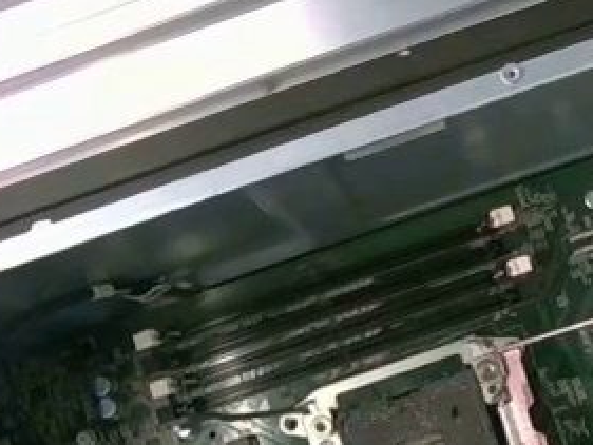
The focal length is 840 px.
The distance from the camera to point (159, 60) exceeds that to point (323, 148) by 19.7 centimetres.
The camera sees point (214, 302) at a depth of 34.9 centimetres.
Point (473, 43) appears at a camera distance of 19.6 centimetres.
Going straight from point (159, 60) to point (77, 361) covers 13.8 centimetres.
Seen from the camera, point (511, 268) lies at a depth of 31.5 centimetres.
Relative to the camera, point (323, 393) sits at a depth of 33.5 centimetres.
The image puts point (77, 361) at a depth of 35.6 centimetres.
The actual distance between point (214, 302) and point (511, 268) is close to 12.1 centimetres.
